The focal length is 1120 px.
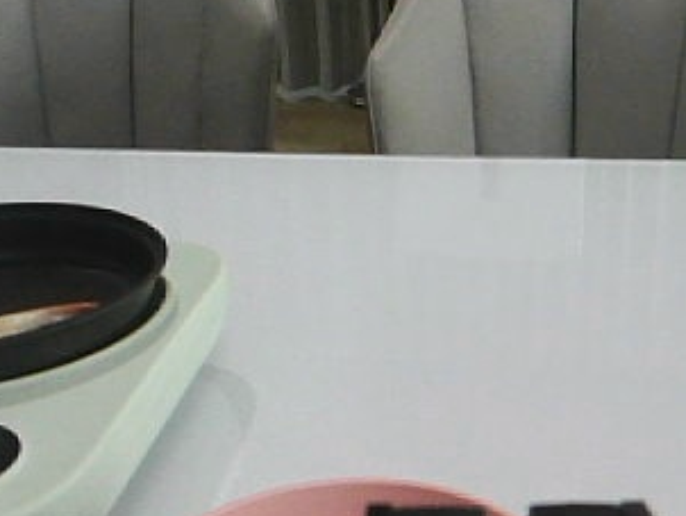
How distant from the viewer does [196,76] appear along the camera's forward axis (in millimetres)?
1625

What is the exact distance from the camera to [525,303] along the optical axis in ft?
2.10

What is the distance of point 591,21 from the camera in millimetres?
1308

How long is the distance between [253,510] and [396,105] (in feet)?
3.07

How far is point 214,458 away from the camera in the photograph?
50.4 cm

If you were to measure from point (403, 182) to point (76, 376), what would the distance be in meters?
0.45

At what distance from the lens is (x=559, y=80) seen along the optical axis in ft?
4.34

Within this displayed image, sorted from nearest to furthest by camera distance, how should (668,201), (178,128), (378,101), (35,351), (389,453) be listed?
(35,351), (389,453), (668,201), (378,101), (178,128)

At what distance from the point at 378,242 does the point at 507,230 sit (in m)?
0.09

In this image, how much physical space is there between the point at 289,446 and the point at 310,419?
0.085ft

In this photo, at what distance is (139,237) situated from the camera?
0.55 m

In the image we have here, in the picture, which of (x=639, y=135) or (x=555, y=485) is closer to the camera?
(x=555, y=485)

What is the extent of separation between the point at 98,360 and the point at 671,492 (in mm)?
241

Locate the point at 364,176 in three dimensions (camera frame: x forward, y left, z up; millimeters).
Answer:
(876, -17, 64)

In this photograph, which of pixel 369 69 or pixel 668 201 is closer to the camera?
pixel 668 201

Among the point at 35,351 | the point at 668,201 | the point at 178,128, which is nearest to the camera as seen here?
the point at 35,351

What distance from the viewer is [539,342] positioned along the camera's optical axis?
0.59 meters

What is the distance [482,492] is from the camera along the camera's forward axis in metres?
0.47

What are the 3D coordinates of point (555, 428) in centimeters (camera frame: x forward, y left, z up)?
(51.0, -9.8, -7.9)

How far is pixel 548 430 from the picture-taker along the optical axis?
1.667ft

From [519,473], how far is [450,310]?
17.5 centimetres

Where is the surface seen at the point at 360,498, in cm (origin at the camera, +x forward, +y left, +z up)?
(36.8, -0.6, -7.9)

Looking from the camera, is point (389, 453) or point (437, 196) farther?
point (437, 196)
